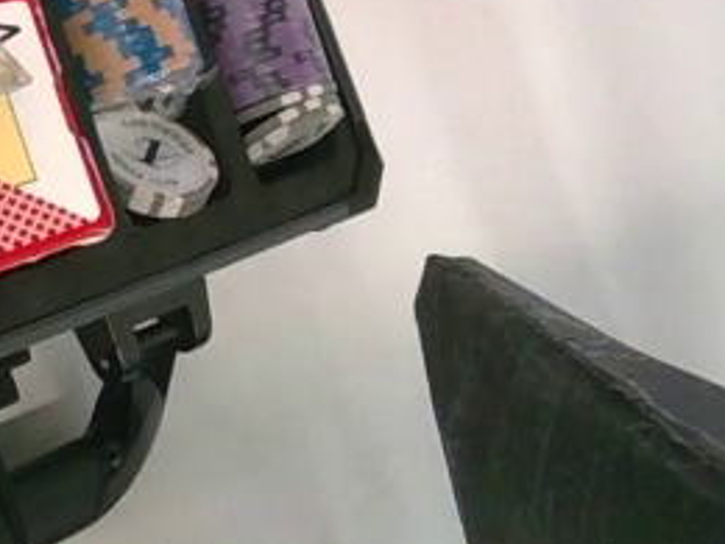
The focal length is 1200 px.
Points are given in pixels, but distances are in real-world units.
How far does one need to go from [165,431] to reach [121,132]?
101 millimetres

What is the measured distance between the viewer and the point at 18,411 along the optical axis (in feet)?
1.03

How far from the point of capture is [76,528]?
326mm

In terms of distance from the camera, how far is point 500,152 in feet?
1.77

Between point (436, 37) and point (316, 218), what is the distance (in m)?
0.18

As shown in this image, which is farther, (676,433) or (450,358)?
(450,358)

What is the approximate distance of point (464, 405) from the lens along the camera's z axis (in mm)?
140

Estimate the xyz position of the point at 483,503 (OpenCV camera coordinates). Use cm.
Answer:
(1.2, 2.4, 13.5)

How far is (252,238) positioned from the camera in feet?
1.13

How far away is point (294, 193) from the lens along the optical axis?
36.4 cm

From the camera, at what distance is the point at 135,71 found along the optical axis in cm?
30.8

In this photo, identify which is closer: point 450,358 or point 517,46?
point 450,358

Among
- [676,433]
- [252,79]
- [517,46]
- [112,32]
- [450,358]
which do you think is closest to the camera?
[676,433]

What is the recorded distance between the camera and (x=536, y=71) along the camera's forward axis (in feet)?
1.89

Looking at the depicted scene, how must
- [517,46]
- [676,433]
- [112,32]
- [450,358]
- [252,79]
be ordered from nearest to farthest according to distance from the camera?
[676,433] < [450,358] < [112,32] < [252,79] < [517,46]

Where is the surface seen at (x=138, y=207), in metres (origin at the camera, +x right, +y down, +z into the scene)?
(-0.060, -0.017, 0.320)

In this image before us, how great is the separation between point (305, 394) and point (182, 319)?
104mm

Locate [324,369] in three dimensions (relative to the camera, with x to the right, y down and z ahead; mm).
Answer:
(-15, 34, 432)

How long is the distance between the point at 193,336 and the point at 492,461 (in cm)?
20.7

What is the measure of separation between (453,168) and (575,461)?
40.6 cm

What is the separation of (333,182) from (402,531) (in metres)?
0.14

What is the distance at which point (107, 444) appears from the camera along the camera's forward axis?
32.9 cm

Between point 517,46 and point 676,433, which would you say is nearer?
point 676,433
